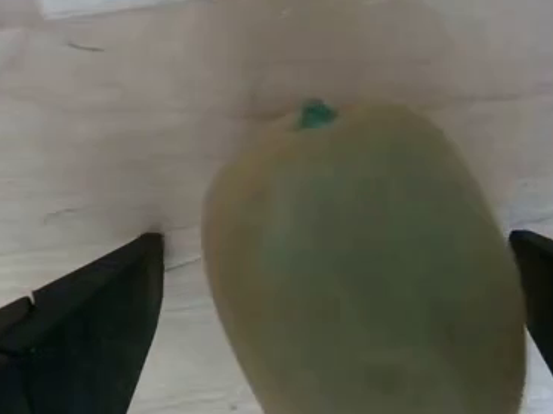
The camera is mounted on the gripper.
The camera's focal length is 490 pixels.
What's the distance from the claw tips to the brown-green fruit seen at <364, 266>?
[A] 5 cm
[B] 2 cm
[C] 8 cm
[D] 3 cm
B
